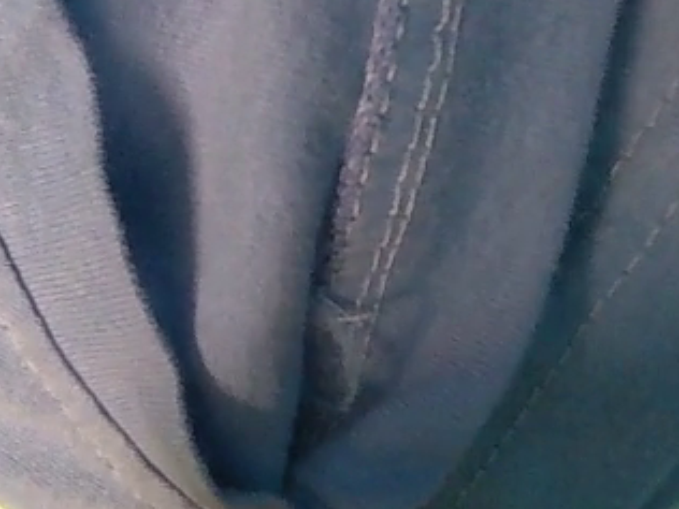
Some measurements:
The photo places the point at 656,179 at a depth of 8.4 cm.
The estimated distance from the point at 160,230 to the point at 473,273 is 3.5 cm.
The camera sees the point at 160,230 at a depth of 9.4 cm.
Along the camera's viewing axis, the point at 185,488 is 9.4 cm out.
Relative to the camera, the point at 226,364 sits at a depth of 9.2 cm.
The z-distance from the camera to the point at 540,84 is 8.2 cm.
